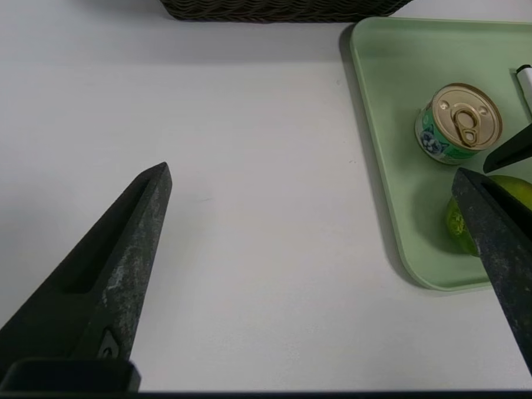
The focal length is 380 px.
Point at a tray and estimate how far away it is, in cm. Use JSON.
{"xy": [416, 55], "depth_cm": 38.4}
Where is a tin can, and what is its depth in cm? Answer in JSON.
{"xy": [458, 122], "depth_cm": 31.8}
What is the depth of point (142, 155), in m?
0.29
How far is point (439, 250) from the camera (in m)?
0.31
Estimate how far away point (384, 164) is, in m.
0.32
